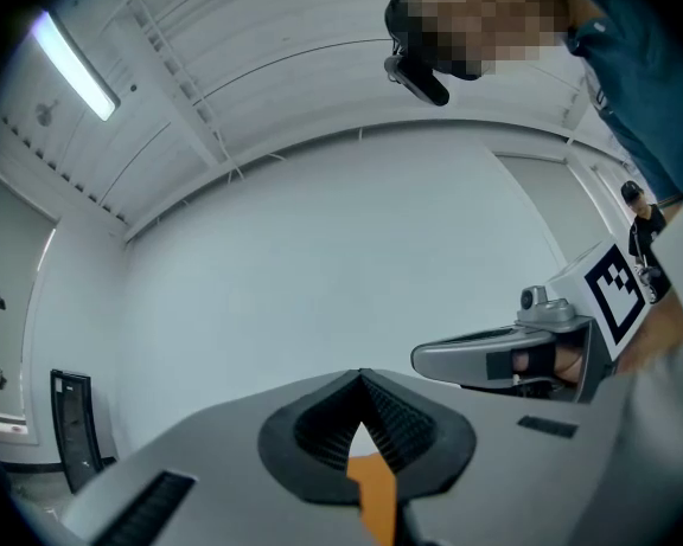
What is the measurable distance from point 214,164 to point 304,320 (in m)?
1.395

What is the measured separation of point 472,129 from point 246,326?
2.135m

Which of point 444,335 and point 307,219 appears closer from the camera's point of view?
point 444,335

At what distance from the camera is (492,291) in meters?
0.621

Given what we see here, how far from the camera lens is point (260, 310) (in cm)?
84.1

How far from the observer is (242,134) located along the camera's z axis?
3.701 feet

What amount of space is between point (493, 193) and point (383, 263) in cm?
80.9

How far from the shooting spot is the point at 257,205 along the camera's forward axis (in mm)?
1119

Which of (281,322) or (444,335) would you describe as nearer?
(444,335)

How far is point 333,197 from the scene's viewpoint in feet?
3.253

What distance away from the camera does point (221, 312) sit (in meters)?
0.894

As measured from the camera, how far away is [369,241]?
84.0cm

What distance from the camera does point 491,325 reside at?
0.573 meters

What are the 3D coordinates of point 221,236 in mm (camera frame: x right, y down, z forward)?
(-826, -253, 1103)

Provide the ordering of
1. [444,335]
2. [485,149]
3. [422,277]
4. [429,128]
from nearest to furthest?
[444,335], [422,277], [485,149], [429,128]

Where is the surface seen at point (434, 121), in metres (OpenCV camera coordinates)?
(0.754, -1.283, 1.122)

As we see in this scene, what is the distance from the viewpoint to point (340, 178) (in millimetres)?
1038

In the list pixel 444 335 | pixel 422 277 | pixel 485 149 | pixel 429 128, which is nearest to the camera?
pixel 444 335

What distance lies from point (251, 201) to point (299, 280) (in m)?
0.745

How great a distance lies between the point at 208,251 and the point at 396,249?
1209 mm

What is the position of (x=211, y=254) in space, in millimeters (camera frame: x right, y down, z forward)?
(-874, -130, 1070)

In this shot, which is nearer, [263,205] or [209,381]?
[209,381]

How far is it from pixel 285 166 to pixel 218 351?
1.302 m
